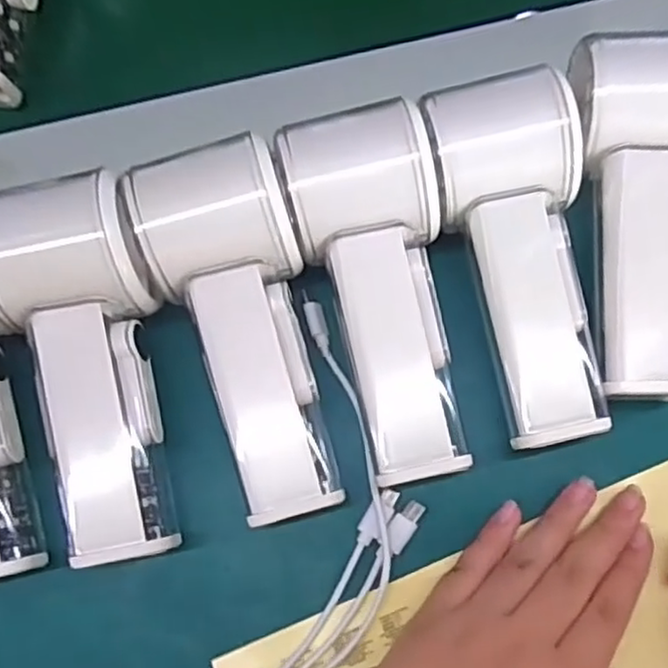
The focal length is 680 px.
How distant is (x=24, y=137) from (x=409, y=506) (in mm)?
257

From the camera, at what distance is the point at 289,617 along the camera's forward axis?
0.277 m

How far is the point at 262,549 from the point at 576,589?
0.133 m

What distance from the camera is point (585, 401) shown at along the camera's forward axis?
266 millimetres

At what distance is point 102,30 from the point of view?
1.382 ft

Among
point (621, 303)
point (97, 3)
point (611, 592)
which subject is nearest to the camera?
point (611, 592)

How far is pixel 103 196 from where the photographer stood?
0.274 metres

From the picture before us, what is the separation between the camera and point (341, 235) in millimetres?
286

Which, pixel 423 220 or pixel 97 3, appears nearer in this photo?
pixel 423 220

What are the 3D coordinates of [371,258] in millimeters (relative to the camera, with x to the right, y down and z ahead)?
(17, -28, 281)

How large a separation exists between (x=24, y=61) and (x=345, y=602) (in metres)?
0.293

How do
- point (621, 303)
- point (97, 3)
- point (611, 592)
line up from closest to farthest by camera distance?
1. point (611, 592)
2. point (621, 303)
3. point (97, 3)

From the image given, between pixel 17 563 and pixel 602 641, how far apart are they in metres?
0.230

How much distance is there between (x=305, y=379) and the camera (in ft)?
0.919

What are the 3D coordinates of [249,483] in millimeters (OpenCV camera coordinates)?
(-32, 61, 268)

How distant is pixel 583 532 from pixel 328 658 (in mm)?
118

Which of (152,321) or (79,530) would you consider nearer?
(79,530)

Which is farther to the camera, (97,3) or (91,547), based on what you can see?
(97,3)

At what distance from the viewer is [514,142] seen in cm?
27.5

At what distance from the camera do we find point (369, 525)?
28.0cm

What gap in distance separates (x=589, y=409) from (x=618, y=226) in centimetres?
7.7

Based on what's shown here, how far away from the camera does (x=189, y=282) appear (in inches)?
11.21

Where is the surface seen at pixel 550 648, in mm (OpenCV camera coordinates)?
(82, 118, 234)
